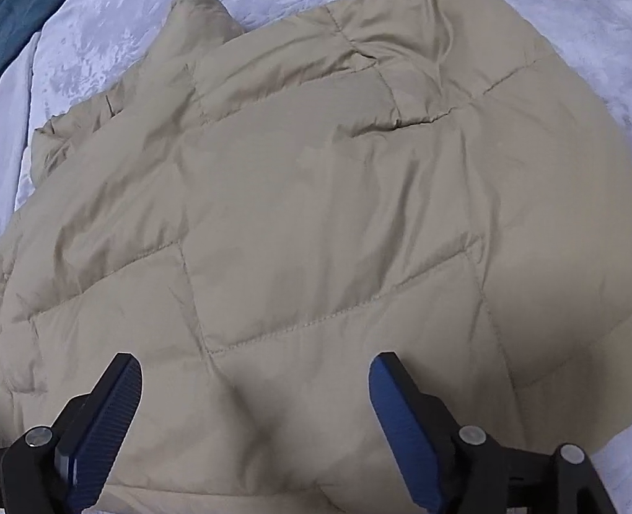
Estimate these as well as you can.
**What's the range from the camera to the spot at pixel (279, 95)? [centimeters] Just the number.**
18.1

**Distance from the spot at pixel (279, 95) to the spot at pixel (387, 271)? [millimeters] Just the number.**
105

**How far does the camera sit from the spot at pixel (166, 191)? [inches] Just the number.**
7.0

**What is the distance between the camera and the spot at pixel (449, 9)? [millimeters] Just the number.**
160

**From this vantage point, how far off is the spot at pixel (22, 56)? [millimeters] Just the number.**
426

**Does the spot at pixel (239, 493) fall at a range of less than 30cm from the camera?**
yes

